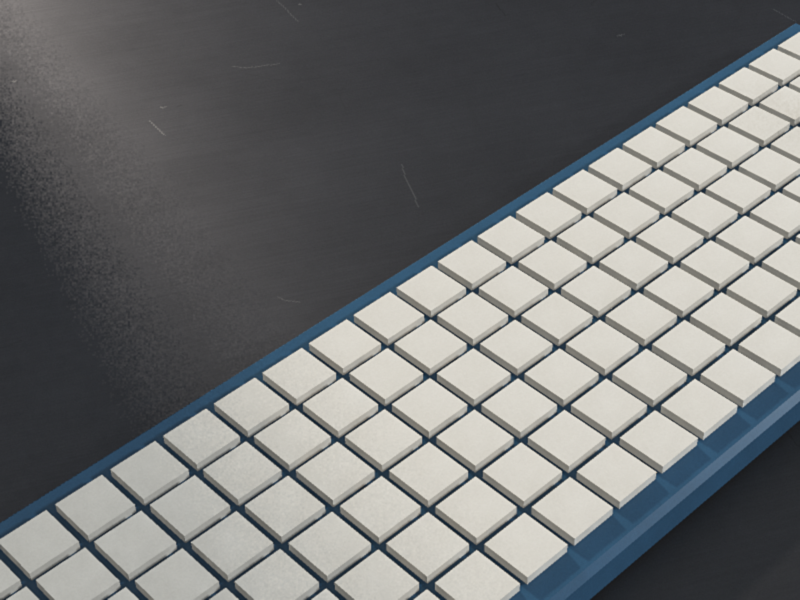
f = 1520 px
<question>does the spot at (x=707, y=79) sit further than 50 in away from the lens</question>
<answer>No</answer>
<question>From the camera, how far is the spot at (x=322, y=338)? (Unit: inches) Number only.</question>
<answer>18.9</answer>
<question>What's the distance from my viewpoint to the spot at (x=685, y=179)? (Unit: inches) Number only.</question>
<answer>21.3</answer>
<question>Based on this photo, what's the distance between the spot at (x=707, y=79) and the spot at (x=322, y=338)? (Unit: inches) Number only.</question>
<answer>8.2</answer>
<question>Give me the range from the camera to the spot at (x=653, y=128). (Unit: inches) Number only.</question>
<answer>22.1</answer>
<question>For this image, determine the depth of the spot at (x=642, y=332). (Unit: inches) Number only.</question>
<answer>18.8</answer>
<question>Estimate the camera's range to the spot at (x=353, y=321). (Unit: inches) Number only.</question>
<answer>19.3</answer>
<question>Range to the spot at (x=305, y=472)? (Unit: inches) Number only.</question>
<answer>17.2</answer>
